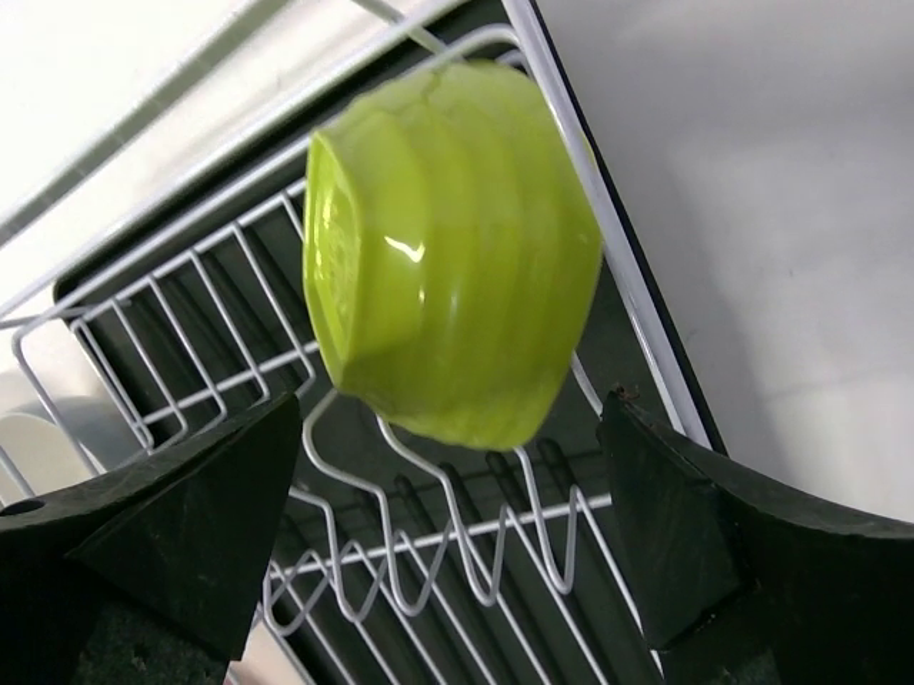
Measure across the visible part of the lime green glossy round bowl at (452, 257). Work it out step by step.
Actual size ≈ 9.9 cm
Opposite edges: (453, 62), (453, 444)
Size in pixels = 444 − 62 = 382 px
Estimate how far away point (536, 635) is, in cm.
27.7
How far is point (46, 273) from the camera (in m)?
0.37
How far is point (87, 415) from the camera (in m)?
0.33
